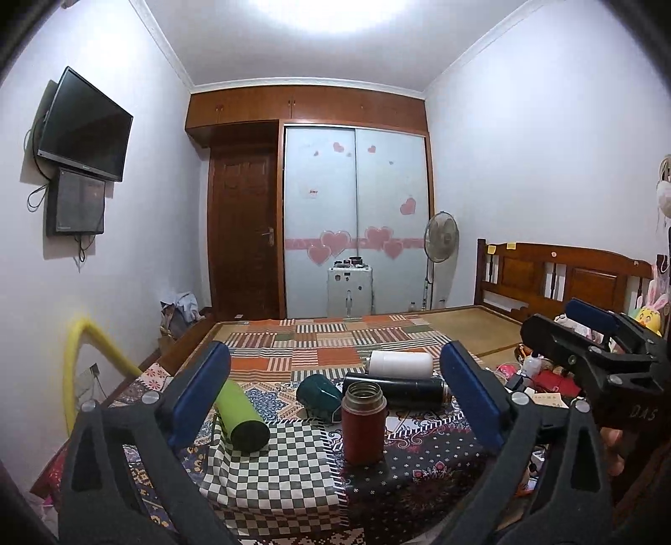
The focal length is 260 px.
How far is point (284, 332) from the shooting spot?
4.557 ft

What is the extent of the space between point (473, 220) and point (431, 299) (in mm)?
933

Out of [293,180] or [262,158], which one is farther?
[262,158]

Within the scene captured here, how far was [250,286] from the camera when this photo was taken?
2.94 meters

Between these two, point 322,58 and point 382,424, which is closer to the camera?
point 382,424

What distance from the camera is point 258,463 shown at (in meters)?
0.29

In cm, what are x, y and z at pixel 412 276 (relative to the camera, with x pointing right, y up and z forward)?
(78.2, -7.0, 258.2)

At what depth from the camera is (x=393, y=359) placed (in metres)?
0.50

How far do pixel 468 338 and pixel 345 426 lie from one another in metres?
1.15

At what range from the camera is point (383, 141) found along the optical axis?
93.88 inches

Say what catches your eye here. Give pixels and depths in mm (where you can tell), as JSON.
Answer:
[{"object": "green cup", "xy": [243, 415], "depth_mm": 333}, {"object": "teal cup", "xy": [319, 396], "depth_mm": 411}, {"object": "yellow tube", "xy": [72, 356]}, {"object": "black flask", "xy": [394, 390], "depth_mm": 428}, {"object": "checkered cloth", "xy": [273, 470], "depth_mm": 282}, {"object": "white cabinet", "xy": [349, 289], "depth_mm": 2106}]

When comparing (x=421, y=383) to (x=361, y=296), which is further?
(x=361, y=296)

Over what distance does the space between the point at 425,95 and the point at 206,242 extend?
310.4 centimetres

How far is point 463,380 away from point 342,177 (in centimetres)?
247.5

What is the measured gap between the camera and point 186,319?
181.3cm

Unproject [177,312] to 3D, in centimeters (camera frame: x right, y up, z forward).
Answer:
(-127.8, -34.2, 177.1)

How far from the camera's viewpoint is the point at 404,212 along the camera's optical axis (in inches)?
98.45

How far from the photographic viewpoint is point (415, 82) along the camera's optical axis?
7.000ft
